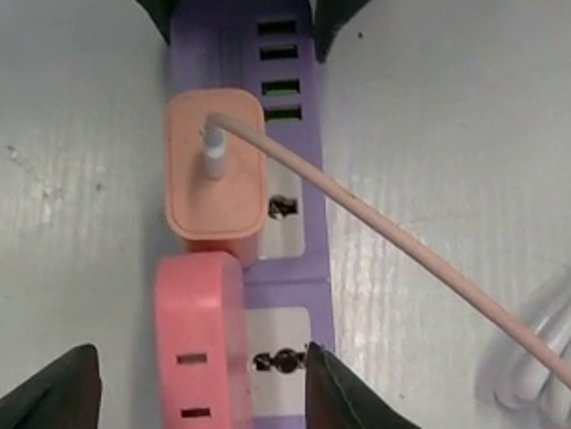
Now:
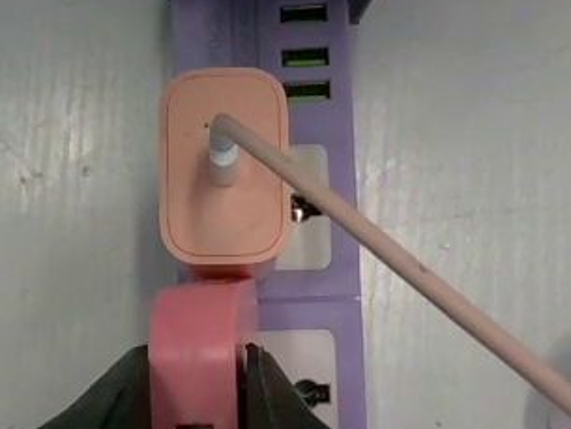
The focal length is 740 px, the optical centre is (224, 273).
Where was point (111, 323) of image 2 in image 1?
[121, 314]
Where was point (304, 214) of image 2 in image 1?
[282, 214]
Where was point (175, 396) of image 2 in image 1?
[175, 335]
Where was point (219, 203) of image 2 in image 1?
[212, 192]
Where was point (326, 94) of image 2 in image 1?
[298, 116]
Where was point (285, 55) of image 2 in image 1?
[264, 86]
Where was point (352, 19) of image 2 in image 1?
[319, 58]
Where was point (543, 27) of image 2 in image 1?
[480, 64]
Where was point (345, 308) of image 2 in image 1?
[318, 288]
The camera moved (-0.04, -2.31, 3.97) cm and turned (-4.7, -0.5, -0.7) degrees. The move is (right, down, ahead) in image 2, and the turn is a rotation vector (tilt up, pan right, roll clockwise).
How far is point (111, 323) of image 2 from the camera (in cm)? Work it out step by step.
Match in image 1: (121, 314)
Lens distortion: small
With the camera's turn undone = (121, 314) rotated by (4.7, 0.5, 0.7) degrees = (128, 252)
Shift in y = 252 − 323 = -71 px
Pixels from centre = 252 − 273 = -21 px
Depth = (focal length × move down − pixels from centre × move ahead) / shift = (740 × (-2.31) − (-21) × 3.97) / (-71) = (-1709.4 − (-83.37)) / (-71) = -1626.03 / (-71) = 22.9 cm
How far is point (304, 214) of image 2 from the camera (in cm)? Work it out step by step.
Match in image 1: (282, 214)
Lens distortion: small
With the camera's turn undone = (282, 214) rotated by (4.7, 0.5, 0.7) degrees = (290, 153)
Shift in y = 153 − 214 = -61 px
Pixels from centre = 153 − 273 = -120 px
Depth = (focal length × move down − pixels from centre × move ahead) / shift = (740 × (-2.31) − (-120) × 3.97) / (-61) = (-1709.4 − (-476.4)) / (-61) = -1233 / (-61) = 20.2 cm
